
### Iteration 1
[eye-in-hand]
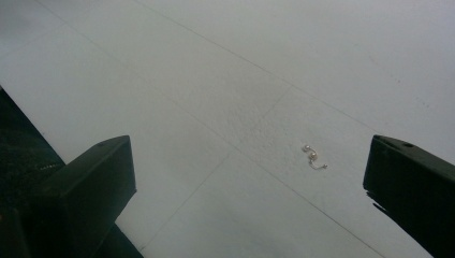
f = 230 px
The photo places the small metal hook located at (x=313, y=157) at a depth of 199 mm.
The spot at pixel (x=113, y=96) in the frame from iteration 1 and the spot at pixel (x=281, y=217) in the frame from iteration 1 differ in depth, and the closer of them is the spot at pixel (x=281, y=217) in the frame from iteration 1.

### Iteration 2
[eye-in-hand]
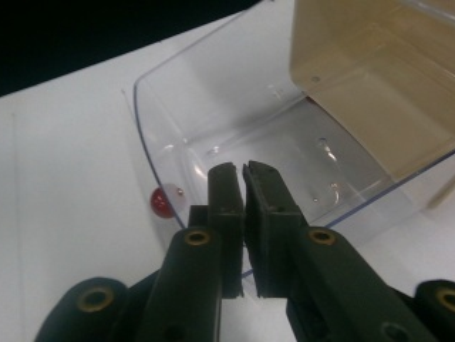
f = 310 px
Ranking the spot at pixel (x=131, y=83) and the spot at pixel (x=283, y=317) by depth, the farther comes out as the spot at pixel (x=131, y=83).
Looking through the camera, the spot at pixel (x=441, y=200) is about 142 mm away.
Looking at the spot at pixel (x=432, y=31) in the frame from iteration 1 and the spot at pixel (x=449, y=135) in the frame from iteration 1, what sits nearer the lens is the spot at pixel (x=449, y=135) in the frame from iteration 1.
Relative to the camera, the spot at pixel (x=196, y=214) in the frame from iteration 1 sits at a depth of 182 mm.
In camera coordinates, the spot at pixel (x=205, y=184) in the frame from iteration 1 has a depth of 194 mm.
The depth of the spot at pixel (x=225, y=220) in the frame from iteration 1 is 179 mm.
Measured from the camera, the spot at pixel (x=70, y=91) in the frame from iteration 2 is 264 mm away.
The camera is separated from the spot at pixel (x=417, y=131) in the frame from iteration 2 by 183 mm.
